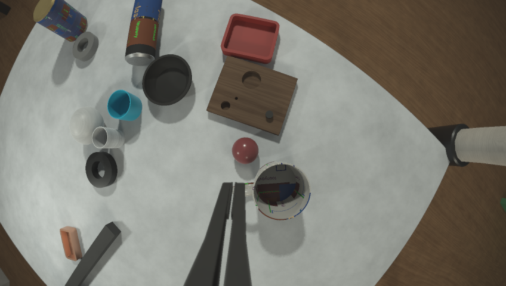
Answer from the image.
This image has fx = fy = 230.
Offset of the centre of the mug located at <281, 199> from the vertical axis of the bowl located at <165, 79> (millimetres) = 237 millimetres
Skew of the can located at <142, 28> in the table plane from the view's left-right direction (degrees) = 89 degrees
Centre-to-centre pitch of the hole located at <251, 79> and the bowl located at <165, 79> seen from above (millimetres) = 135 millimetres
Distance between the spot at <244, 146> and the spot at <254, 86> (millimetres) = 103 millimetres
